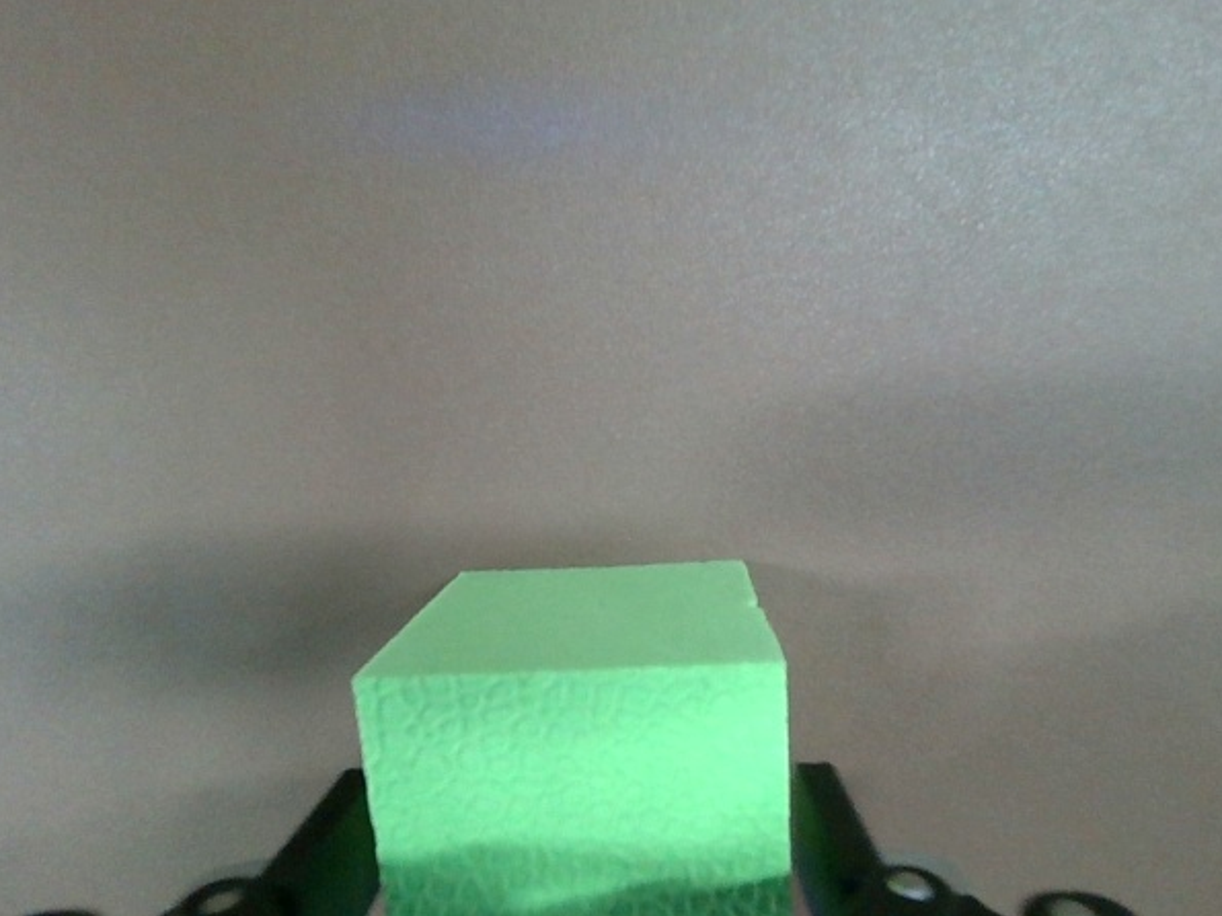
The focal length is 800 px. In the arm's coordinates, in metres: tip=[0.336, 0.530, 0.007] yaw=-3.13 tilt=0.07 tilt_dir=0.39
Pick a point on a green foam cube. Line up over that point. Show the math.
Green foam cube: pixel (578, 787)
Where the gripper would land: (593, 783)
Gap right in the image ≈ 0.004 m
Gap up in the image ≈ 0.028 m
Image right, in the arm's axes = (cos(yaw), sin(yaw)) = (cos(-3.13), sin(-3.13)) = (-1.000, -0.012)
Image up, in the arm's axes = (-sin(yaw), cos(yaw)) = (0.012, -1.000)
Move = gap right · image right + gap up · image up = 0.004 · (-1.000, -0.012) + 0.028 · (0.012, -1.000) = (-0.004, -0.028) m
Goal = tip + move = (0.336, 0.530) + (-0.004, -0.028) = (0.332, 0.502) m
Length of the move = √((-0.004)² + (-0.028)²) = 0.028 m
Lined up before moving (within 0.02 m)? 0.028 ≥ 0.02, so no
